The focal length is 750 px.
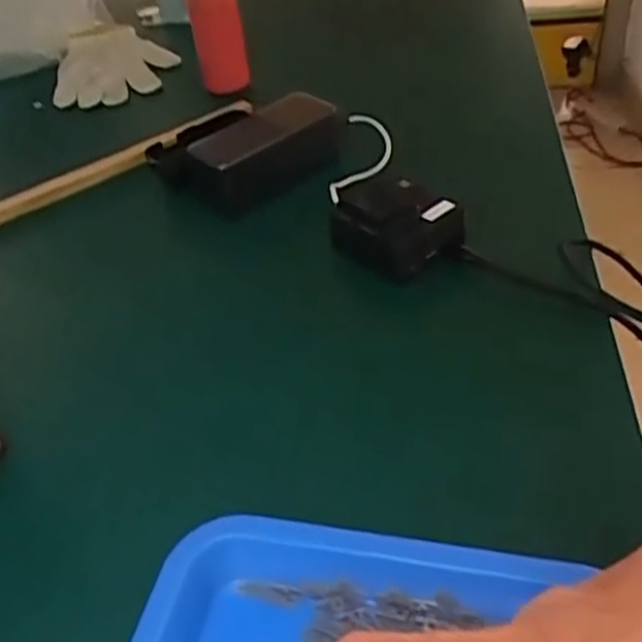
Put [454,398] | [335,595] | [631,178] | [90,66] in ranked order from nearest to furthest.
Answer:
[335,595], [454,398], [90,66], [631,178]

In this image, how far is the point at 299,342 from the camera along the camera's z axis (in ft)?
2.03

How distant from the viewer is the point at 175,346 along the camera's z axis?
676 mm

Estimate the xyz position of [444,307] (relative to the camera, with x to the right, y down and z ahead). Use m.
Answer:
(0.088, -0.010, 0.538)

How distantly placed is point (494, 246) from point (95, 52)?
76.4 cm

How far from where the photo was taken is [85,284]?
0.67 meters

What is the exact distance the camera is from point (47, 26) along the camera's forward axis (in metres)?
0.92

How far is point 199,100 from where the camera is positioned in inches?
31.10

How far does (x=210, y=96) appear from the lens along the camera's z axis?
785mm

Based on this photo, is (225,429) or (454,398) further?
(225,429)

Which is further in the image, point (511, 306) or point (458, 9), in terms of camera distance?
point (458, 9)

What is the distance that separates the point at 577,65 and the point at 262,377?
1.80 metres

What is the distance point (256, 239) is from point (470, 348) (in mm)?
193

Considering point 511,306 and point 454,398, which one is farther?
point 454,398

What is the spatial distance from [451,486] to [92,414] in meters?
0.34

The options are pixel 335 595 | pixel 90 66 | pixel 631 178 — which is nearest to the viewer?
pixel 335 595

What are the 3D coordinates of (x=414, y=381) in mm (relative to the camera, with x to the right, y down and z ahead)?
(76, 49, 606)

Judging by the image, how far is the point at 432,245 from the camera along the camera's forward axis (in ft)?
1.76

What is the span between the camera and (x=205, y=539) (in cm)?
36.6

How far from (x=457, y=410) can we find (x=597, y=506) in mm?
152

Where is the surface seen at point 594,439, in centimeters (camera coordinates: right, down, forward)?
(21.9, 9.5, 60.3)

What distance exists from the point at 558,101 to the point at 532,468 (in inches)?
70.31

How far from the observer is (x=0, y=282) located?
26.56 inches
